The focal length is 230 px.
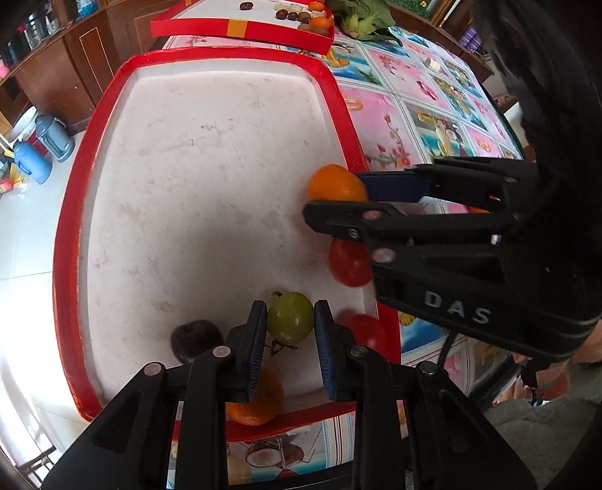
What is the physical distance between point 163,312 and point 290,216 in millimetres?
103

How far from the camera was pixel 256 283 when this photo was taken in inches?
5.47

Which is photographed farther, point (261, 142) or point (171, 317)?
point (261, 142)

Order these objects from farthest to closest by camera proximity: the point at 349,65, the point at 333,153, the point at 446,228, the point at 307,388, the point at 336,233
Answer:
the point at 349,65 > the point at 333,153 > the point at 307,388 > the point at 336,233 > the point at 446,228

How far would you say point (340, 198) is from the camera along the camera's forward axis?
0.394 ft

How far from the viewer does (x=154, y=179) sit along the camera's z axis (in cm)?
13.8

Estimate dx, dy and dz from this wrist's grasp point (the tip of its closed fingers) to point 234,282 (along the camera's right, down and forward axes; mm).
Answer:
(-33, -14, 5)

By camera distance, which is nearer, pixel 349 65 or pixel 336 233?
pixel 336 233

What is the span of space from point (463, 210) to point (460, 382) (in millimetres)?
184

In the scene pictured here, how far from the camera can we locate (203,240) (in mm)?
137

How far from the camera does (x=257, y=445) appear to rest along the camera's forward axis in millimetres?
116

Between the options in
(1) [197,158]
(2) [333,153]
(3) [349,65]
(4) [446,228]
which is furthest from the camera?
(3) [349,65]

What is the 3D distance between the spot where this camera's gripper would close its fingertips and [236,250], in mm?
47

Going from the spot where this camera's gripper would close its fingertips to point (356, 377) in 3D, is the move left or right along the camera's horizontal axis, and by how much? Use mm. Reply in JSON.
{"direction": "right", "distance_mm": 22}

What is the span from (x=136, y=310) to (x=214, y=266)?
0.191 ft

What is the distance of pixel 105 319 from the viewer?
0.353 ft

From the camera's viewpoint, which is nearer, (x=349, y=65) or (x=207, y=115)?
(x=207, y=115)

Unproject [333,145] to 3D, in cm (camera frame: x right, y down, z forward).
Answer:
(3.8, -8.7, 18.2)

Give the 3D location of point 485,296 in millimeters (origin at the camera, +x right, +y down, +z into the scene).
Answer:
(49, 12, 41)

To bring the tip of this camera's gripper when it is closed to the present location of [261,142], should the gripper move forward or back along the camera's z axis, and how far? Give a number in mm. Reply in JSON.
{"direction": "forward", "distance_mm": 36}

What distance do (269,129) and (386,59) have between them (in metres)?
0.301

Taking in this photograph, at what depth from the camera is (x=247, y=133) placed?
6.50 inches

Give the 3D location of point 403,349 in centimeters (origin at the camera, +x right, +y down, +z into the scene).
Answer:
(8.9, 8.0, 15.3)

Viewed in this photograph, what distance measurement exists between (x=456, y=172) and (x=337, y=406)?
5.80 inches

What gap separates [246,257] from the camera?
142 millimetres

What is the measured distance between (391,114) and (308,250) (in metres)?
0.200

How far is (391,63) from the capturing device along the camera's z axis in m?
0.267
